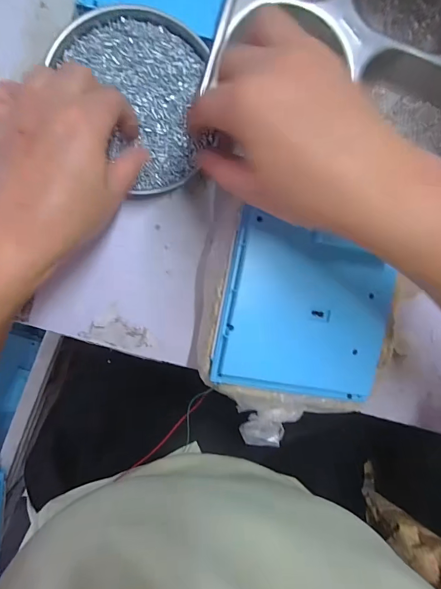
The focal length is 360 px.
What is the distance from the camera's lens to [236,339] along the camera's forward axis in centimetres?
26.3

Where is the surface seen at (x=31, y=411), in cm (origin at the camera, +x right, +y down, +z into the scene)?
(-29.3, 18.1, 55.6)

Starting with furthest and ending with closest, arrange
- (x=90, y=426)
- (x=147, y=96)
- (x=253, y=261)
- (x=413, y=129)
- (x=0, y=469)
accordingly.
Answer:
1. (x=0, y=469)
2. (x=90, y=426)
3. (x=413, y=129)
4. (x=147, y=96)
5. (x=253, y=261)

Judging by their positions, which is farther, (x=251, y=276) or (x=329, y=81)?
(x=251, y=276)

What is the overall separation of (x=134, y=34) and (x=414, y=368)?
37.8cm

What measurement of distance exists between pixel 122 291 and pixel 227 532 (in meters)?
0.193

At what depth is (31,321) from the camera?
30.0cm

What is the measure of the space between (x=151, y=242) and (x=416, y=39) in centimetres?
29.6

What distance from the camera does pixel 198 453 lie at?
13.86 inches

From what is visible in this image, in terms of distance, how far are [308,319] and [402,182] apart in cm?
12.5

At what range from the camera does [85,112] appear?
8.38 inches

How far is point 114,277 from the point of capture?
305mm

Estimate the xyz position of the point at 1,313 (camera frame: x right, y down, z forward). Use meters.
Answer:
(-0.129, 0.011, 0.211)

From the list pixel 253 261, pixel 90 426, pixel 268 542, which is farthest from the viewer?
pixel 90 426

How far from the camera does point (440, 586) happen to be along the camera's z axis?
0.474 meters

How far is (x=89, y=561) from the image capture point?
0.188 m

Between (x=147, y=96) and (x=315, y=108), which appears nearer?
(x=315, y=108)

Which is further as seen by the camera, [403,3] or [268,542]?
[403,3]

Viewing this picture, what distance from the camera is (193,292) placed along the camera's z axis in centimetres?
31.6

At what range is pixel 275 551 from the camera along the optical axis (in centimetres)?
20.8

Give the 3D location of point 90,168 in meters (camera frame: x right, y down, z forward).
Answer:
(-0.079, -0.076, 0.217)

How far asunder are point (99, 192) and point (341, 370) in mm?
214

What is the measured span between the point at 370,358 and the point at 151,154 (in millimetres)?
239
